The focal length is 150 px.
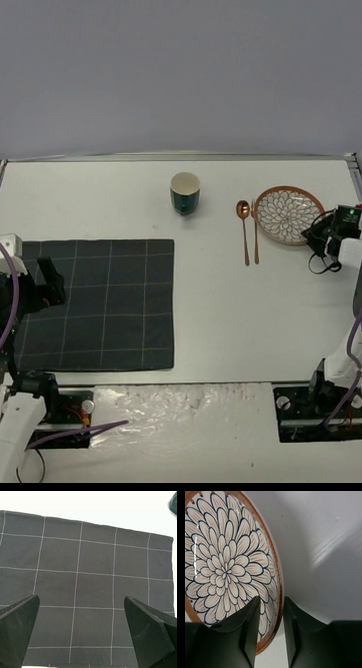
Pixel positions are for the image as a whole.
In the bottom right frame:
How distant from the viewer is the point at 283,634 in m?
0.171

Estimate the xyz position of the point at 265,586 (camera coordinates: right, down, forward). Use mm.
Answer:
(-8, 7, 154)

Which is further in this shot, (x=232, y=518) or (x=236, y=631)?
(x=232, y=518)

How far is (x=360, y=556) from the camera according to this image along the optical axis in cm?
11.0

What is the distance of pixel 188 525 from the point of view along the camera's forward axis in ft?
0.636

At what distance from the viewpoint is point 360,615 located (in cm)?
11.9

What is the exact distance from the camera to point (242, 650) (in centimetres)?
6.3

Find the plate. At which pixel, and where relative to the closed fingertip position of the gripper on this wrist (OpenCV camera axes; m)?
[228,565], offset (-0.055, -0.039, 0.035)

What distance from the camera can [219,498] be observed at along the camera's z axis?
15.4 cm

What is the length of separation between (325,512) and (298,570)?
55 mm

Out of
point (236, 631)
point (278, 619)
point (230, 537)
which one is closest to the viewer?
point (236, 631)

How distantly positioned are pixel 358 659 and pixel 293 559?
0.117 meters

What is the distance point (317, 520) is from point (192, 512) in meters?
0.157

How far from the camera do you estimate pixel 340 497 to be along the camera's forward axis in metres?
0.108

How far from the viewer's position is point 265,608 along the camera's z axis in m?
0.158

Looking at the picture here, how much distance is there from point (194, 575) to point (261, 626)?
0.459 ft

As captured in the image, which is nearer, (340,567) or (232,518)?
(340,567)

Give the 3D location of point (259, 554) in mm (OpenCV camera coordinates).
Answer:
(-15, -26, 149)
